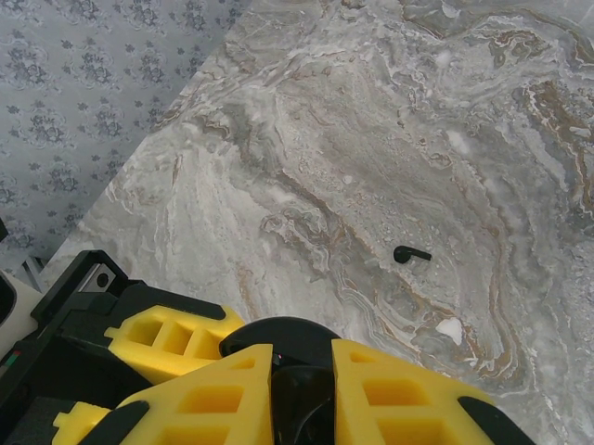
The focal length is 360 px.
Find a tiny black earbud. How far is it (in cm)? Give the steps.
Position in the image: (403, 252)
Edges: (393, 254), (431, 254)
Apparent size = 431 - 393 = 38 px
True size ≈ 3.2 cm
Distance from the camera = focal length · true size / apparent size = 360 · 3.2 / 38 = 30.3 cm
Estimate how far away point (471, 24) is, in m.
0.395
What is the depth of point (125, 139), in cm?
61.0
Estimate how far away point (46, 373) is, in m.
0.128
